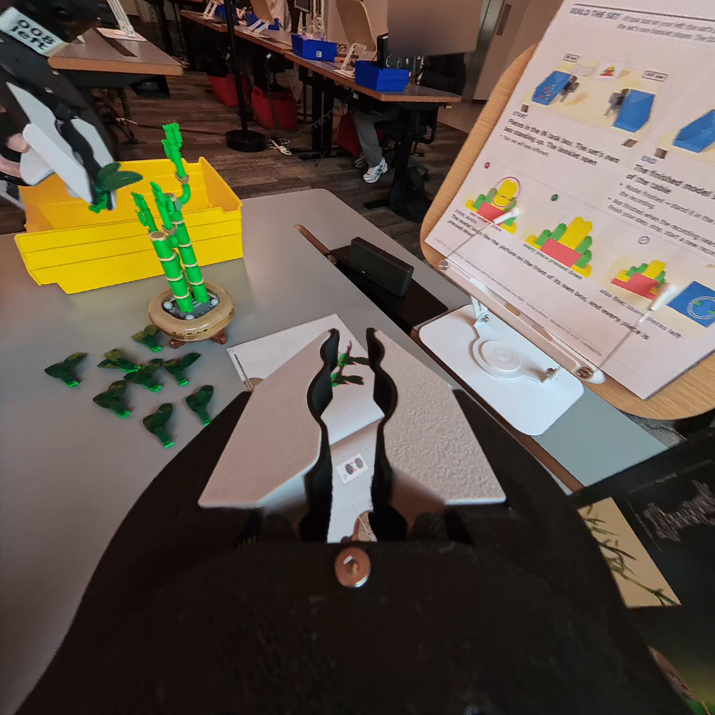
Input: What's the camera depth reading for the spot at pixel (401, 123)?
Output: 224.5 cm
Input: Does the camera see the spot at pixel (217, 143) from a shorter distance than the spot at pixel (294, 674)? Return a boolean.
Output: False
Input: Can you tell if the spot at pixel (387, 513) is more than 20 cm away from the camera? Return a boolean.
Output: True
